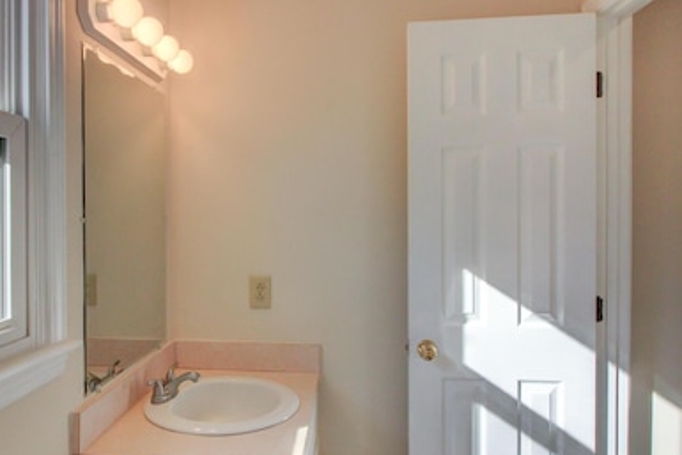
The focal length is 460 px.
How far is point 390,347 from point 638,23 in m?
1.39

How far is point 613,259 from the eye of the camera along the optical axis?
1593 millimetres

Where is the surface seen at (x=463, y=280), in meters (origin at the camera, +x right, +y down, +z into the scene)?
(0.40, 0.18, 1.55)

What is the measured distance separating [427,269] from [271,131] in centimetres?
75

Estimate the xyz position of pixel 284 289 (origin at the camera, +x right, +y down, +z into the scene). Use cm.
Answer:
(-22, 23, 168)

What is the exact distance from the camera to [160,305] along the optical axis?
158cm

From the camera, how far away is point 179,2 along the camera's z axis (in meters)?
1.67

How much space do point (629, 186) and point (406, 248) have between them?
0.74m

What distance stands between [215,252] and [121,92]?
648 millimetres

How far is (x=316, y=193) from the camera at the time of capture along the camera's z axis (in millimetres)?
1680

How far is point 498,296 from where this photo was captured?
5.07 ft

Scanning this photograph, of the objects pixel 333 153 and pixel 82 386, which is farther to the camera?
pixel 333 153

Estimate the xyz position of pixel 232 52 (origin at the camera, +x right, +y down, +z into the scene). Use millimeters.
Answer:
(-410, -652, 1672)

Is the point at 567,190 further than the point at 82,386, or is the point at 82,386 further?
the point at 567,190

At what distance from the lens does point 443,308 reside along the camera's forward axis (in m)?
1.55

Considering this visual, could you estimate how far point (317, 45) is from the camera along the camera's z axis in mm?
1679

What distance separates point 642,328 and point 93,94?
1878mm

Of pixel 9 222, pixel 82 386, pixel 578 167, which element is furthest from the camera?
pixel 578 167

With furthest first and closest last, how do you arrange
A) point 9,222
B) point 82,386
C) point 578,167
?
point 578,167 > point 82,386 > point 9,222

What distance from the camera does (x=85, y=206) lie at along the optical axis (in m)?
1.10

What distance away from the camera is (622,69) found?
158 cm

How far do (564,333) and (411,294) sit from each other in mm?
495
